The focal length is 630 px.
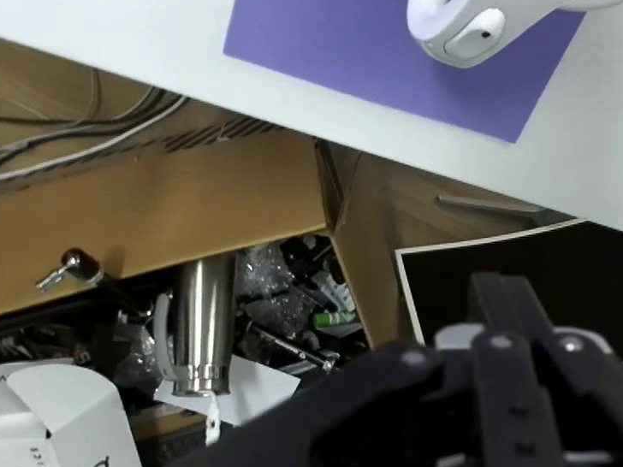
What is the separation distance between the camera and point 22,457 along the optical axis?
3.009 feet

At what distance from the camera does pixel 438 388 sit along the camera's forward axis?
0.387 feet

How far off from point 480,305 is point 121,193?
3.189 feet

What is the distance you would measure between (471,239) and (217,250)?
76.4cm

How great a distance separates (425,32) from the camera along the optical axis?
1.107 ft

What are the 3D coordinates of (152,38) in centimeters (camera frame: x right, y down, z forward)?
(-11.5, -14.3, 48.2)

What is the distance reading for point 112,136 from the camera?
130.5cm

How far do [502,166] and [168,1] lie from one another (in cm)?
30.5

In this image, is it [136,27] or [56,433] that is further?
[56,433]

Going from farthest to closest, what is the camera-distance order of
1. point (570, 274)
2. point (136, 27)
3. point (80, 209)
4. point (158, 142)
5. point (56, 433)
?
1. point (158, 142)
2. point (570, 274)
3. point (80, 209)
4. point (56, 433)
5. point (136, 27)

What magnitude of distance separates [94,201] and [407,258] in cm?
64.9

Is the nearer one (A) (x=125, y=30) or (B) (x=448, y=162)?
(A) (x=125, y=30)

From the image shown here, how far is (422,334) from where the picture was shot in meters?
1.18

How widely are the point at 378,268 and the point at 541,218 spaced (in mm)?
518

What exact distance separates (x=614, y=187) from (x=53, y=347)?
80.9cm

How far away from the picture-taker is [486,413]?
0.09m

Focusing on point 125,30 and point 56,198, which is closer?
point 125,30

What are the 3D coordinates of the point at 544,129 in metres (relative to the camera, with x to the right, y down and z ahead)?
(0.205, -0.092, 0.534)

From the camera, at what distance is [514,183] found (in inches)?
22.25

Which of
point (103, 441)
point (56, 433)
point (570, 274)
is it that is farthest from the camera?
point (570, 274)

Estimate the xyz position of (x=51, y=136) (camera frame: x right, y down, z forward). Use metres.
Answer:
(-0.501, -0.189, 1.304)

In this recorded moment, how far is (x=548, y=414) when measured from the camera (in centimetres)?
9.3

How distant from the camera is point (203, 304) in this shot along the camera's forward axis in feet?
3.09
